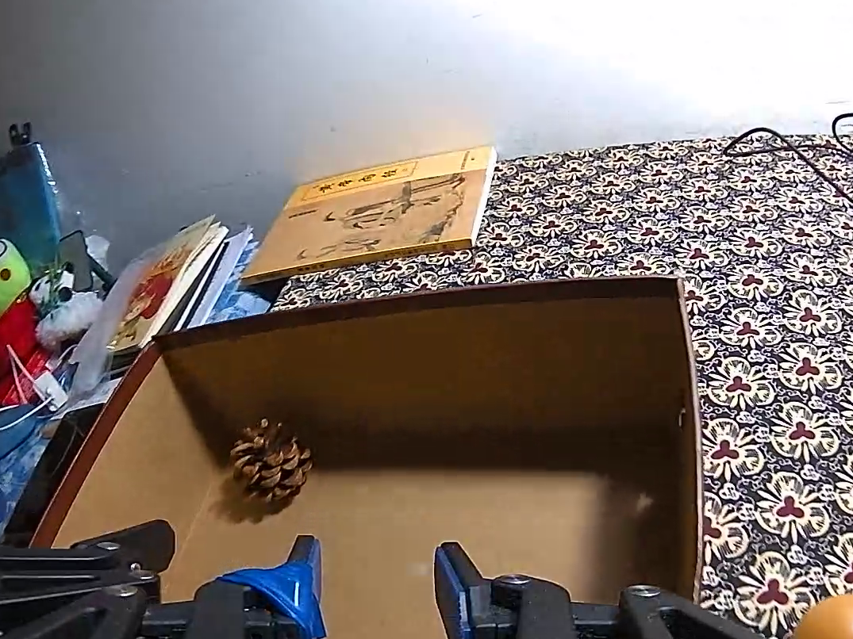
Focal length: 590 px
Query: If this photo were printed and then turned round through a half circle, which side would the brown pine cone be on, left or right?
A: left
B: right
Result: B
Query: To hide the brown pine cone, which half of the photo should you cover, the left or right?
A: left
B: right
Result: A
